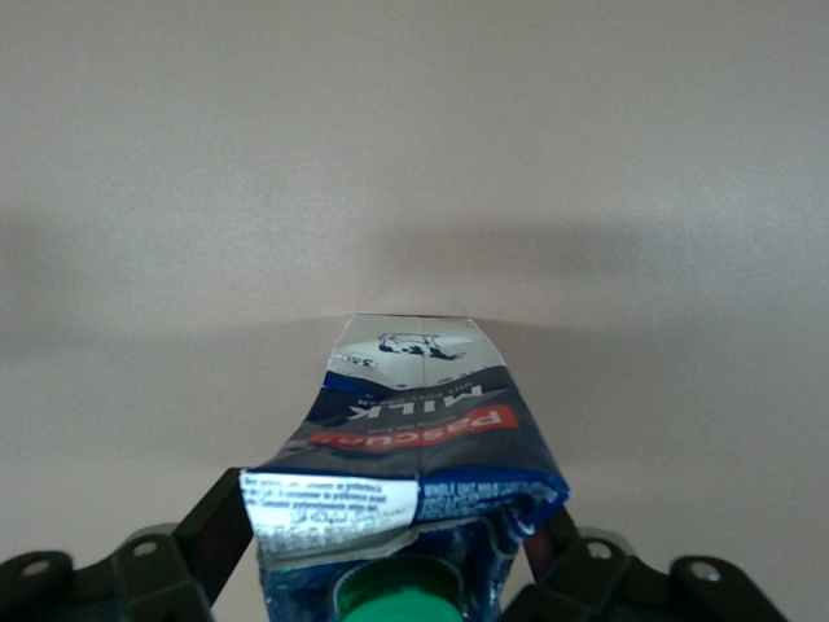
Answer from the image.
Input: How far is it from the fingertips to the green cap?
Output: 0.059 meters.
